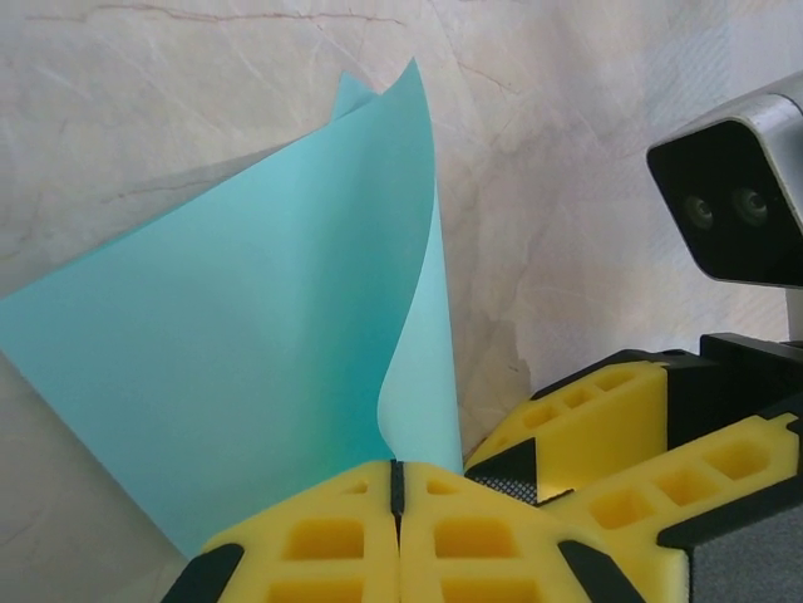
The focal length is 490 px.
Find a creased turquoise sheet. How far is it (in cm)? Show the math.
Position in the image: (235, 352)
Endpoints: (105, 465), (442, 247)
Size in the image = √((442 - 105)² + (465 - 247)²) = 401 px
Real size ≈ 7.6 cm
Distance from the camera = focal length × real size / size in the image = 490 × 7.6 / 401 = 9.3 cm
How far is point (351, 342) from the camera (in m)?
0.099
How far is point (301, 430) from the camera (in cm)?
9.5
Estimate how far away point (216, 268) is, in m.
0.084
